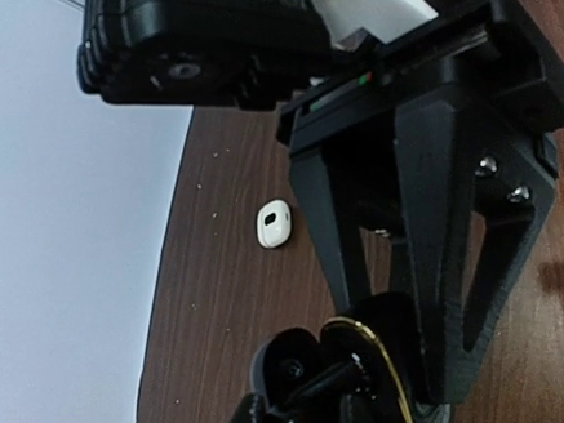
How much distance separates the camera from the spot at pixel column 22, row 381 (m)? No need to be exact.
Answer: Around 0.57 m
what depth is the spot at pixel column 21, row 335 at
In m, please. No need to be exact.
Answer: Around 0.59 m
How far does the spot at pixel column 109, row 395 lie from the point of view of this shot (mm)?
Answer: Around 658 mm
